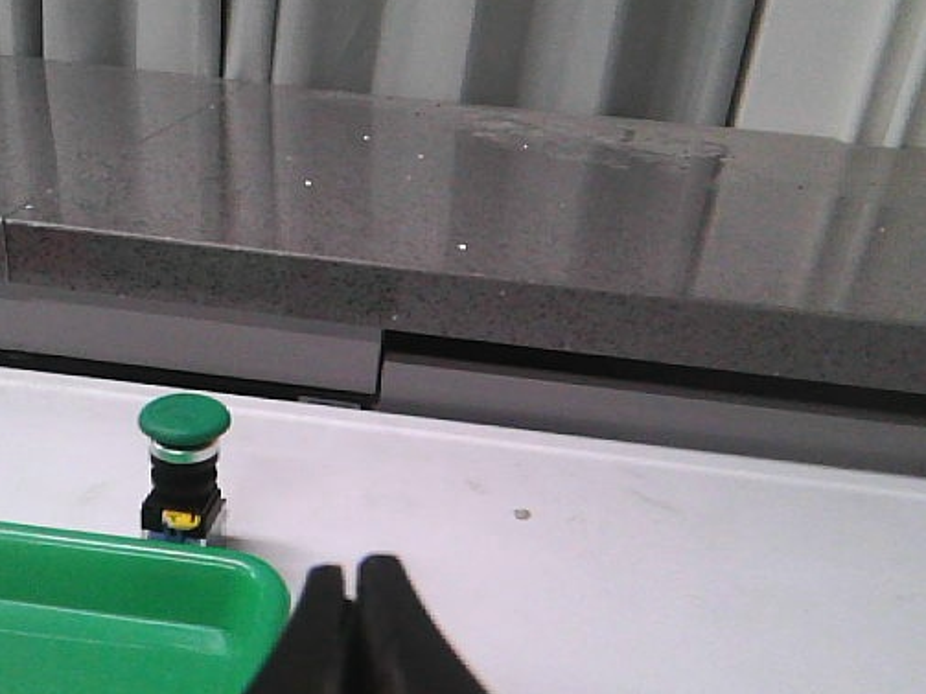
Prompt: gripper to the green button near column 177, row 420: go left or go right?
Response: Left

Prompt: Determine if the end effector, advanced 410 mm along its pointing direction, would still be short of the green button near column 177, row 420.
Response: Nope

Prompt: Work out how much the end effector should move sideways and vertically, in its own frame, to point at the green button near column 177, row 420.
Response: Left by 75 mm, down by 77 mm

